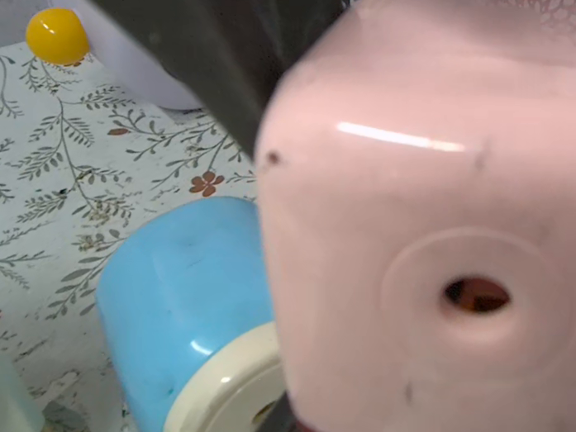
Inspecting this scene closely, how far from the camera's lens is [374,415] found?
7.6cm

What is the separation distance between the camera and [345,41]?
0.227 feet

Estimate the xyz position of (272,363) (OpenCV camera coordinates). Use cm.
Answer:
(-0.2, 3.5, 16.3)

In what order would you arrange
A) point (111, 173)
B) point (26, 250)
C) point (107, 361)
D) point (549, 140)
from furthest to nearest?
point (111, 173), point (26, 250), point (107, 361), point (549, 140)

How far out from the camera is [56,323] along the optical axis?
29.3cm

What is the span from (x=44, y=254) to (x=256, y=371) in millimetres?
192

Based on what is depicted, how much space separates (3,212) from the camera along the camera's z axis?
0.349 meters

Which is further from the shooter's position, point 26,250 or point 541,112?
point 26,250

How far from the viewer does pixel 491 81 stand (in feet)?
0.187

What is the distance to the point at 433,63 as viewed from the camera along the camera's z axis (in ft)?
0.202

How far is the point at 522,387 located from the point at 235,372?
103 mm

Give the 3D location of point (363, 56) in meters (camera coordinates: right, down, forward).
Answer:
(0.009, -0.017, 0.065)

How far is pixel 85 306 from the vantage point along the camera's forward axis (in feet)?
0.972

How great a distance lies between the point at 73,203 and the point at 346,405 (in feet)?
0.966

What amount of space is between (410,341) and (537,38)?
0.124ft

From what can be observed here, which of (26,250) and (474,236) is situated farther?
(26,250)

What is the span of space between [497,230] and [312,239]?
20mm

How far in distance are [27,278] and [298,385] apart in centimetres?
25.8

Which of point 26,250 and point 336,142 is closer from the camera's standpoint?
point 336,142

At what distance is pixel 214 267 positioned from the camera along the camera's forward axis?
0.590 ft

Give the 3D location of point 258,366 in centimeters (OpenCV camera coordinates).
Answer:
(-0.5, 3.5, 16.2)

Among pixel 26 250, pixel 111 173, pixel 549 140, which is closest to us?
pixel 549 140

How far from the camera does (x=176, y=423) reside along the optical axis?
16.6 cm
